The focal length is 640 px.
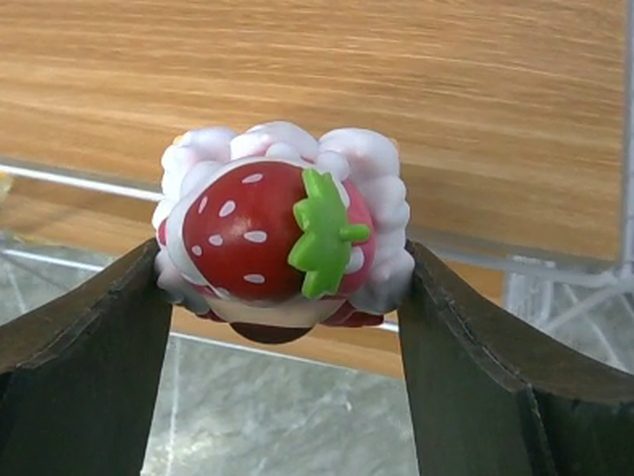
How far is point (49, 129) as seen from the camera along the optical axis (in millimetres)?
192

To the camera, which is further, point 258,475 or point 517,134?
point 258,475

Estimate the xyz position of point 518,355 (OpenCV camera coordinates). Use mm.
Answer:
(26, 15, 82)

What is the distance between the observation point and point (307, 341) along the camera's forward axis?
57.1cm

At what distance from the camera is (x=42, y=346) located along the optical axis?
8.5cm

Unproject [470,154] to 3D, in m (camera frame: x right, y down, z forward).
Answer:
(0.043, -0.024, 0.179)

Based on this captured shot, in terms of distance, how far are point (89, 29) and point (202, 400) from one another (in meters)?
0.432

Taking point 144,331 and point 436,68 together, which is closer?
point 144,331

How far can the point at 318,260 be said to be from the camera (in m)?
0.113

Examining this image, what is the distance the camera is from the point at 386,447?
1.816ft

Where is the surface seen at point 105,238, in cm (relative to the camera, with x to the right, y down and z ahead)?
(-12.0, 0.0, 35.9)

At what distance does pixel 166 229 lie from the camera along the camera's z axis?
127 mm

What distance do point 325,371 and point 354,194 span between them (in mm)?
468

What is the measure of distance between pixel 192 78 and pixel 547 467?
0.540ft

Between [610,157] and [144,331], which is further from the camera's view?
[610,157]

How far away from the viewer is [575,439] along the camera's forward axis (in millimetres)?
51

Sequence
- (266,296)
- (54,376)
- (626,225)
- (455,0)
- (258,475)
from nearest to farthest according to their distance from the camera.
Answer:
(54,376) → (266,296) → (626,225) → (455,0) → (258,475)

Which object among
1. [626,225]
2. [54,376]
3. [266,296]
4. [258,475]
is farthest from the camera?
[258,475]

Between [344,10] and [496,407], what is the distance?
0.156 metres

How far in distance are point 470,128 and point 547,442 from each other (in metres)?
0.137

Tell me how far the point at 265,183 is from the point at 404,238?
38 mm

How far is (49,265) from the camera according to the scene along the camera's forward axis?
2.053ft

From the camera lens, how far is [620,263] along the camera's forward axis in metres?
0.168
